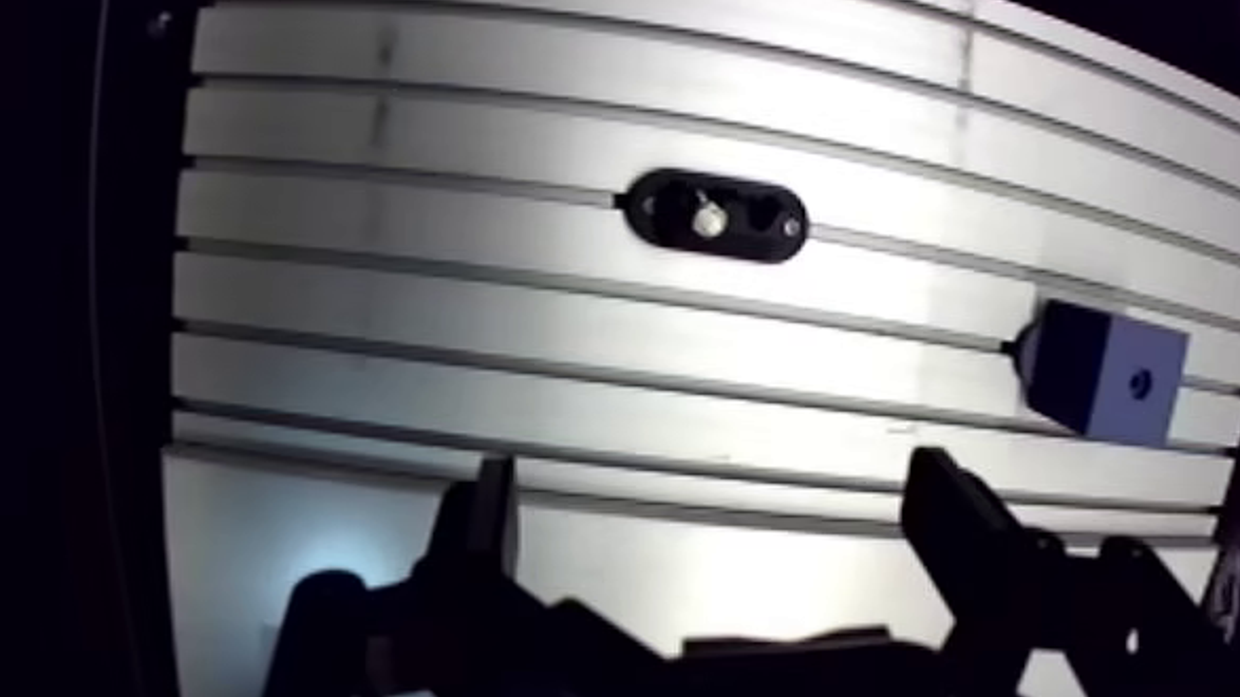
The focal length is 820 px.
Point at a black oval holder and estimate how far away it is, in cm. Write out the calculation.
Location: (769, 224)
Edges: (615, 198), (807, 230)
Apparent span = sqrt((807 - 615)^2 + (230 - 198)^2) = 195 px
Actual span ≈ 11.0 cm
Depth = focal length * actual span / apparent span = 820 * 11.0 / 195 = 46.3 cm
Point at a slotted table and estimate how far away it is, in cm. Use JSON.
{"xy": [402, 313], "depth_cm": 45.9}
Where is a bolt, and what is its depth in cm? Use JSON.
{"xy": [706, 216], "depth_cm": 39.7}
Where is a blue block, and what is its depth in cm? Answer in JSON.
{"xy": [1101, 370], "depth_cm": 40.4}
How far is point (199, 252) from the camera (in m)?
0.45
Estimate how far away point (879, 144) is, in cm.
44.1
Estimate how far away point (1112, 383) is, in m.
0.41
